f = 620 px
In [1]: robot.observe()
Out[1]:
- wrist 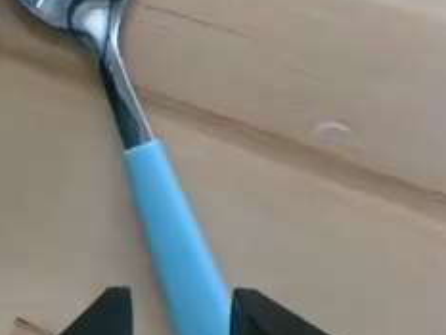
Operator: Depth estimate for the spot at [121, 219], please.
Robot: 13.1 cm.
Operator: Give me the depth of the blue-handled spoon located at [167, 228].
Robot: 12.5 cm.
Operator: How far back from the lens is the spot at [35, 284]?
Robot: 13.4 cm.
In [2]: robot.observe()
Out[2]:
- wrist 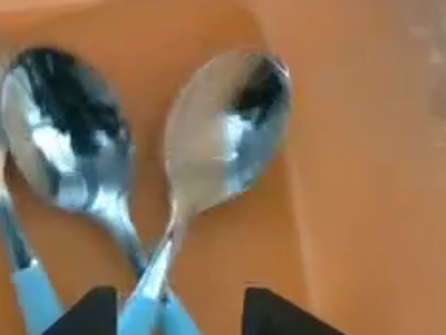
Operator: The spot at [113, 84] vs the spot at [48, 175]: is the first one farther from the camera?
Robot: Yes.
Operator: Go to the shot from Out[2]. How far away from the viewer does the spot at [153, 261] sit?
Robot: 14.8 cm.
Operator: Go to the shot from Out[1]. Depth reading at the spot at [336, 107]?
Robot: 12.6 cm.
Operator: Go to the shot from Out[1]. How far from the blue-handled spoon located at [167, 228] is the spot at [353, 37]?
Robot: 5.1 cm.
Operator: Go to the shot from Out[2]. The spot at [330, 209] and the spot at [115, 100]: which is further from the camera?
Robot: The spot at [330, 209].
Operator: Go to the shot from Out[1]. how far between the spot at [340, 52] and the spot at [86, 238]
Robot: 6.4 cm.
